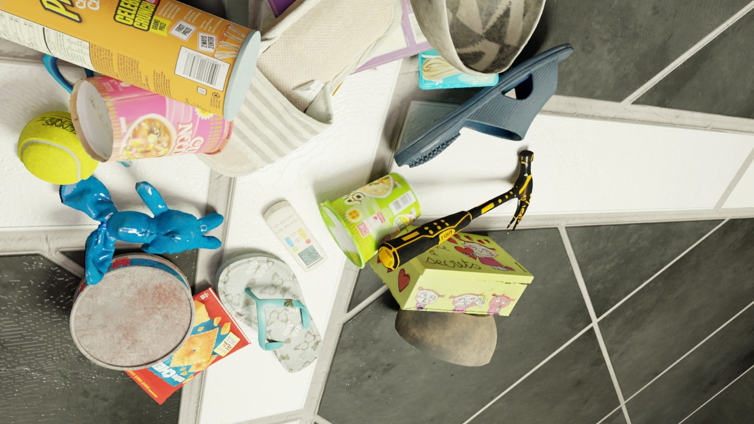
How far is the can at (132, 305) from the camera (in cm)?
62.8
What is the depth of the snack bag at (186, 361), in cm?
71.6
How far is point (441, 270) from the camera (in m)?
0.770
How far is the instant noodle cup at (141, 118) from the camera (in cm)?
48.4
